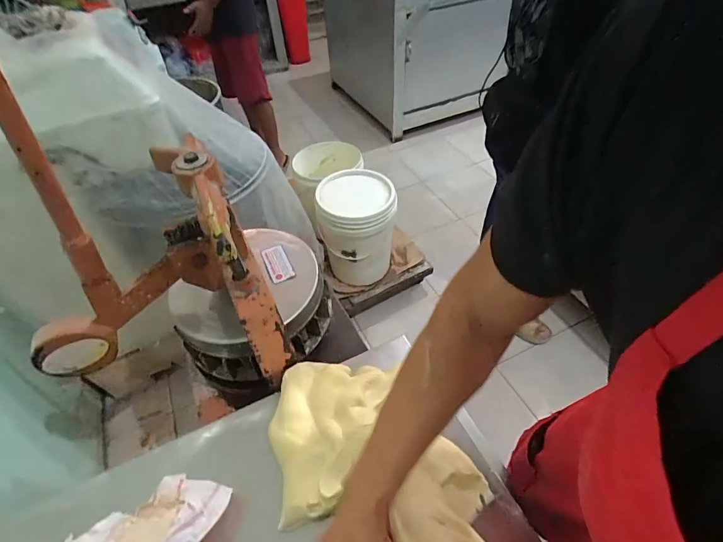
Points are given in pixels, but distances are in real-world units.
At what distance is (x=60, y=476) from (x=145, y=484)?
2.697 ft

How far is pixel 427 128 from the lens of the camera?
264.8 centimetres

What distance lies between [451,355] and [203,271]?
0.439m

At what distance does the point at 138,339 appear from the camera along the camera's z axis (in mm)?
1374

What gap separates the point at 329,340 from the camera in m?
0.855

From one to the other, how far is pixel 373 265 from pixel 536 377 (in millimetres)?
743

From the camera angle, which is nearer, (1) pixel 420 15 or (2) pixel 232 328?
(2) pixel 232 328

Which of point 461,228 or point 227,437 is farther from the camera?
point 461,228

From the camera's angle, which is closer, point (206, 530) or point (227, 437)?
point (206, 530)

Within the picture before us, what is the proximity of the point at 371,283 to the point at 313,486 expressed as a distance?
3.912ft

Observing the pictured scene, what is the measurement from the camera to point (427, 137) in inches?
99.91

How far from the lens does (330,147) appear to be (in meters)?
1.701

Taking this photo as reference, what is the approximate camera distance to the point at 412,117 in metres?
2.555

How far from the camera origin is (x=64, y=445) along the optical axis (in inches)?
46.32

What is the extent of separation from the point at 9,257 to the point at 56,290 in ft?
0.486

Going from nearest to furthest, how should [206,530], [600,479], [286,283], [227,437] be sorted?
[600,479], [206,530], [227,437], [286,283]

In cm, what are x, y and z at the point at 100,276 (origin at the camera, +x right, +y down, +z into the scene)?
(-40.0, 0.9, 59.4)

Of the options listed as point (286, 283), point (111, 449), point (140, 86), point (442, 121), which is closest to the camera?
point (286, 283)

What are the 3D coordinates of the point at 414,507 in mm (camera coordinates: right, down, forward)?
(63, 278, 456)

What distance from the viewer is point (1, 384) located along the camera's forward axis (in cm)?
100.6

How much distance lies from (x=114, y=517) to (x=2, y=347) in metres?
0.800

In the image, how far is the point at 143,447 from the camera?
1.370 meters

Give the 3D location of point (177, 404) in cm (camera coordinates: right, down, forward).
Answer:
(-67.2, 49.0, 141.8)
